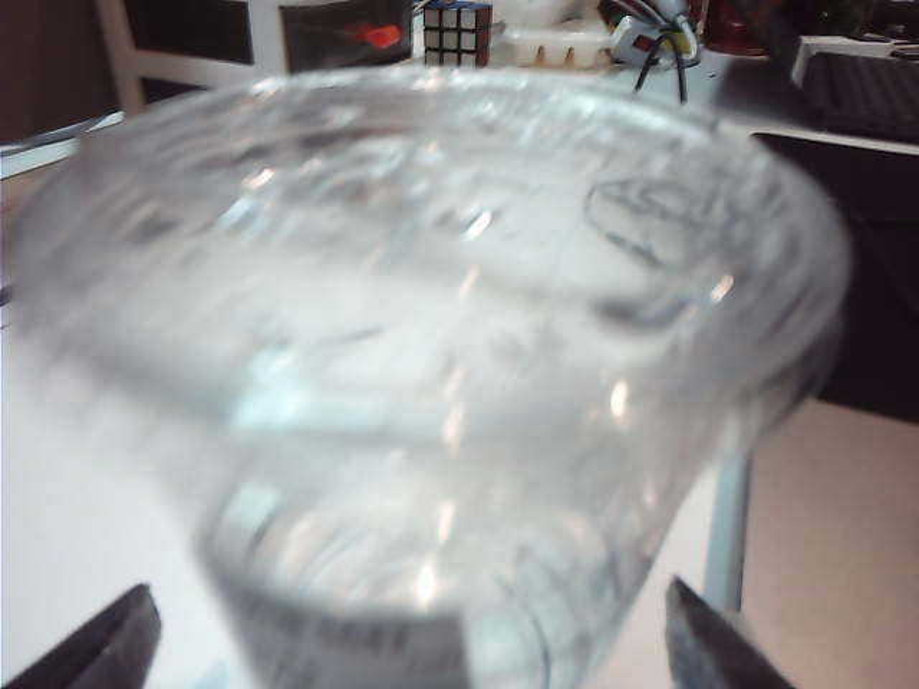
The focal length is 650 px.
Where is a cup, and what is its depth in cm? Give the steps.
Position in the image: (432, 373)
Edges: (28, 377), (822, 377)
Apparent size = 822 - 28 = 794 px
Physical size ≈ 29.5 cm
Depth = focal length × physical size / apparent size = 650 × 29.5 / 794 = 24.1 cm
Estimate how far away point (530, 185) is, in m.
0.422
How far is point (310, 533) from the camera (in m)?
0.188
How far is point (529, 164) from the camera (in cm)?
45.7
